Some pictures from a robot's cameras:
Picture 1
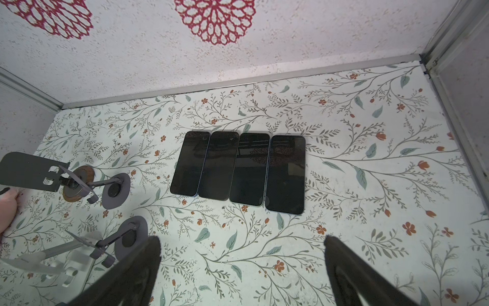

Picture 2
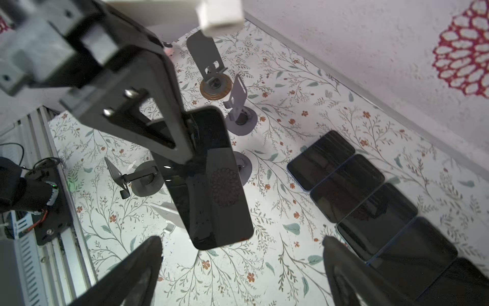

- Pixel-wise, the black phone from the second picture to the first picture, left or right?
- left
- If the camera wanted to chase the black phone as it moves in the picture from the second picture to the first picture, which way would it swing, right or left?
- left
